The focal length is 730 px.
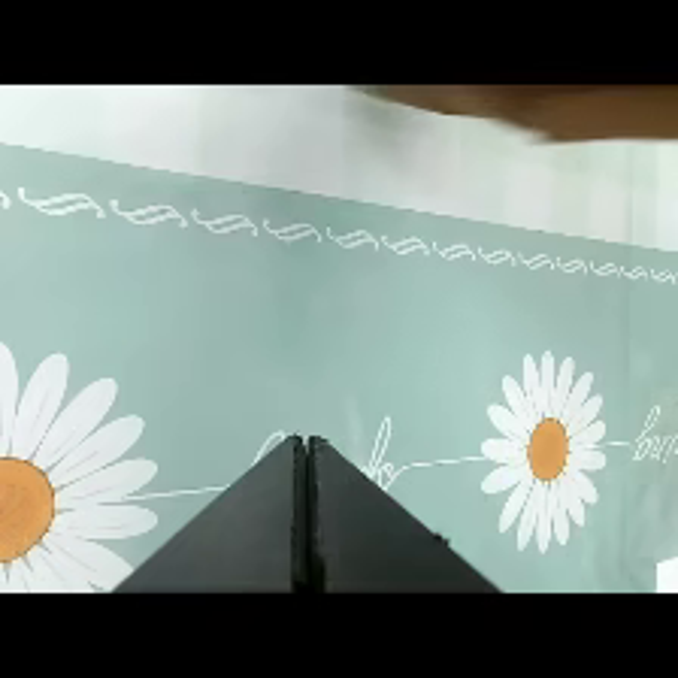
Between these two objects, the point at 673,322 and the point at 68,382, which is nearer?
the point at 68,382

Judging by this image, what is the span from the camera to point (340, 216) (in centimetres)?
35.9

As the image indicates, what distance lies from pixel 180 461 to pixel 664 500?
0.388 metres

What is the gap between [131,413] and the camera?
0.975 ft

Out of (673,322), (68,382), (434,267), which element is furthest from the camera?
(673,322)

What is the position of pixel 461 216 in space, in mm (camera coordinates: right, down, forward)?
(81, -75, 406)

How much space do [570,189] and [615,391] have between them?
0.141 metres

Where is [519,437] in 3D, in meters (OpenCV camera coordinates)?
(0.122, 0.052, 0.437)

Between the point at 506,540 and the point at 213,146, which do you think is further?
the point at 506,540

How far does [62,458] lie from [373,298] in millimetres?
171

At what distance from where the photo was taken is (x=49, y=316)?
0.278 meters

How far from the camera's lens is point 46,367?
277 millimetres

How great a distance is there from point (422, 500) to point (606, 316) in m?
0.197

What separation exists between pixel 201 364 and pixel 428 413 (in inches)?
5.44

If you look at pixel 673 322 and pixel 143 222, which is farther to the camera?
pixel 673 322

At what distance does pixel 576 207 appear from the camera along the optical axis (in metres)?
0.466

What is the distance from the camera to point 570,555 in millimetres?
467

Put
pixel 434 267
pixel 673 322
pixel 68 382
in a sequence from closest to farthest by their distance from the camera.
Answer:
pixel 68 382, pixel 434 267, pixel 673 322

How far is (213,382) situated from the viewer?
319 millimetres

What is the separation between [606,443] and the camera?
0.489 meters

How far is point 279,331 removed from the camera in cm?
33.9

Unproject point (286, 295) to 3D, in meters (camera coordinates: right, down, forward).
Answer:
(-0.014, -0.026, 0.341)

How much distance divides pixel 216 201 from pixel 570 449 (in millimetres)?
284
